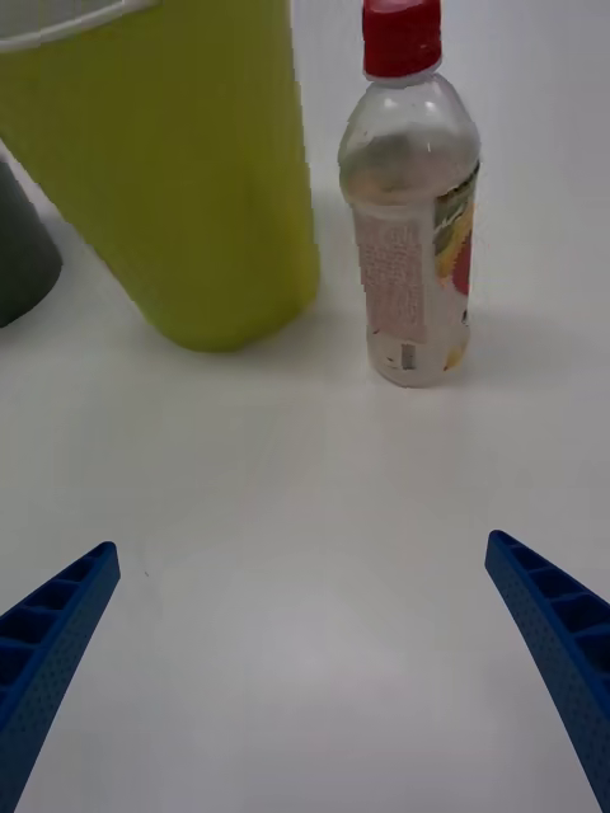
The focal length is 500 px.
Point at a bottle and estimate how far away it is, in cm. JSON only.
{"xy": [411, 229], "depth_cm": 24.0}
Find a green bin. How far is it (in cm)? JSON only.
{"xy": [191, 191], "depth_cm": 28.4}
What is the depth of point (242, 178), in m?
0.296
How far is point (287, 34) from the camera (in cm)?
28.4
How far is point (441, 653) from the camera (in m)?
0.239
